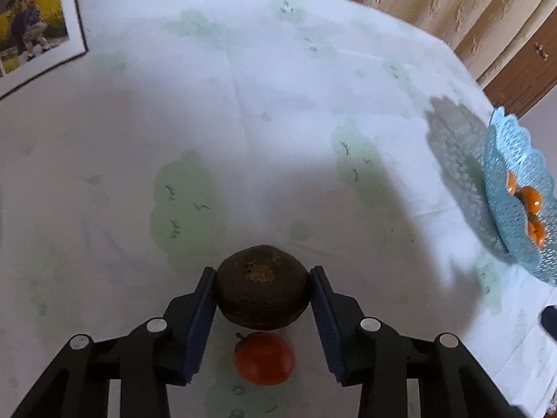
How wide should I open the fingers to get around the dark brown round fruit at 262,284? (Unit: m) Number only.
0.038
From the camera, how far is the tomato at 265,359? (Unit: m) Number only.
0.104
